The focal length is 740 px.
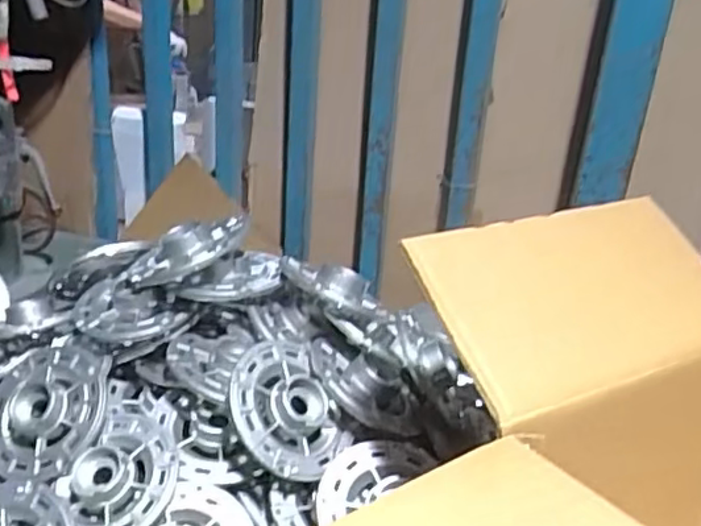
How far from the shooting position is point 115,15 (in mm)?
2249

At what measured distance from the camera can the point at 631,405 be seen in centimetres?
46.6

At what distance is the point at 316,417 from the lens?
21.93 inches

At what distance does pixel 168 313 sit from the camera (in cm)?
60.4

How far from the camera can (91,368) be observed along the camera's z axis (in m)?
0.575

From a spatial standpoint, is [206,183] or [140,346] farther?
[206,183]

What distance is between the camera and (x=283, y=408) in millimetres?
547

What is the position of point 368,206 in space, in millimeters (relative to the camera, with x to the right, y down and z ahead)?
(24, -77, 1033)

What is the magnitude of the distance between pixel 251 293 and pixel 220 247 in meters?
0.045

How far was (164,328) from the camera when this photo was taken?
60.2cm

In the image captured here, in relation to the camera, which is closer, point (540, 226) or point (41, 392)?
point (540, 226)

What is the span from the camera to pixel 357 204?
1060 mm

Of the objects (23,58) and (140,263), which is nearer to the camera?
(140,263)

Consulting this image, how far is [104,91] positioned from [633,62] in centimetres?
73.6

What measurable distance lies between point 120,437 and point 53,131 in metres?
0.743

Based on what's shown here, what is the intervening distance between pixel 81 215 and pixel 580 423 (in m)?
0.986

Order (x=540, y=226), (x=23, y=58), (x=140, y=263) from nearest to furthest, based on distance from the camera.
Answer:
(x=540, y=226), (x=140, y=263), (x=23, y=58)

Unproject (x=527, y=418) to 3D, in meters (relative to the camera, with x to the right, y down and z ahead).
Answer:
(0.098, 0.086, 0.416)

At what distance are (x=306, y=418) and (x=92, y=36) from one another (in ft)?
2.528

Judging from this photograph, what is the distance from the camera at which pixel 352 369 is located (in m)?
0.600

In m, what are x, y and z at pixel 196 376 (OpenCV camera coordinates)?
(-0.118, 0.087, 0.564)

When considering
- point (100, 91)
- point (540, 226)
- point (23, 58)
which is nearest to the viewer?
point (540, 226)

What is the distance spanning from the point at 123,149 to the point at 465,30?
0.568 m
